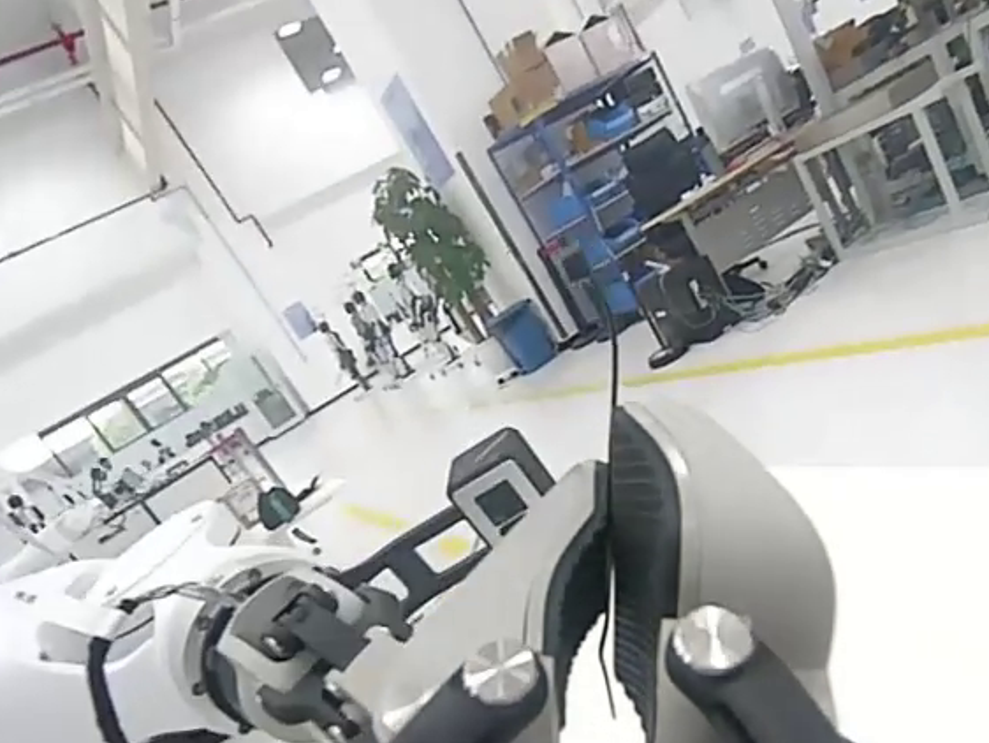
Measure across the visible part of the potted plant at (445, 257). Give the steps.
Real size ≈ 125.4 cm
Edges: (379, 181), (493, 311)
Size in pixels = √((493 − 379)² + (311 − 181)²) = 173 px
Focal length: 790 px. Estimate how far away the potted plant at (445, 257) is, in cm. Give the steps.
Distance = focal length × real size / size in pixels = 790 × 125.4 / 173 = 572.6 cm
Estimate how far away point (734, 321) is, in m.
4.152
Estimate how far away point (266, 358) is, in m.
6.708
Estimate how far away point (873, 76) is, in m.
3.895
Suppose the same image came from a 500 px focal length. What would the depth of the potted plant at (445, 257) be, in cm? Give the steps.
Distance = focal length × real size / size in pixels = 500 × 125.4 / 173 = 362.4 cm
